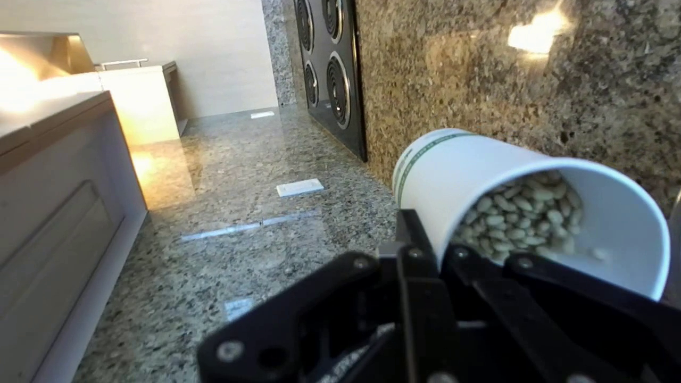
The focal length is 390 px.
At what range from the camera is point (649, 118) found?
1.041 feet

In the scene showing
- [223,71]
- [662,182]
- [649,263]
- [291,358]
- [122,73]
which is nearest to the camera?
[291,358]

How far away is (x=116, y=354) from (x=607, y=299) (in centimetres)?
55.9

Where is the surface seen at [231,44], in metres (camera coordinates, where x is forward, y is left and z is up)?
(1.771, 0.507, 0.669)

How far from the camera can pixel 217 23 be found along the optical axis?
174.2 cm

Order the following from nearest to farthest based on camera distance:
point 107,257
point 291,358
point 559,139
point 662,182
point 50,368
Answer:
1. point 291,358
2. point 662,182
3. point 559,139
4. point 50,368
5. point 107,257

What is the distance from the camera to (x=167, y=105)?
145.9 cm

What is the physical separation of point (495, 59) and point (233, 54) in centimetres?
153.9

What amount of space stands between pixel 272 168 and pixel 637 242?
982 millimetres

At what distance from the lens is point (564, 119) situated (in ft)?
1.306

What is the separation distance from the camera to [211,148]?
131.4 centimetres

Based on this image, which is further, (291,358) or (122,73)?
(122,73)

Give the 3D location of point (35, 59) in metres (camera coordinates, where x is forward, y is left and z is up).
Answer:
(1.100, 0.865, 0.373)

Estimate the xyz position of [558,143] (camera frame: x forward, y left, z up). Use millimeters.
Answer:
(411, -226, 51)

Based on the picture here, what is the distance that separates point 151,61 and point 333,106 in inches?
38.05

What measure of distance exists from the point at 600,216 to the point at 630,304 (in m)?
0.072

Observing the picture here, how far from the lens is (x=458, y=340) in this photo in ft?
0.263

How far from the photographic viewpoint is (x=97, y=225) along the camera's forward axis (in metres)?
0.710

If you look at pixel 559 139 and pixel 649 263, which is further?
pixel 559 139

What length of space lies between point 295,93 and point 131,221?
116.6 centimetres

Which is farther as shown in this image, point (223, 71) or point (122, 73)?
point (223, 71)

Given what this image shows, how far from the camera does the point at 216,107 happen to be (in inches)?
70.81

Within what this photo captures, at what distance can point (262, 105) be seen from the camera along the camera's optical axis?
1855 mm
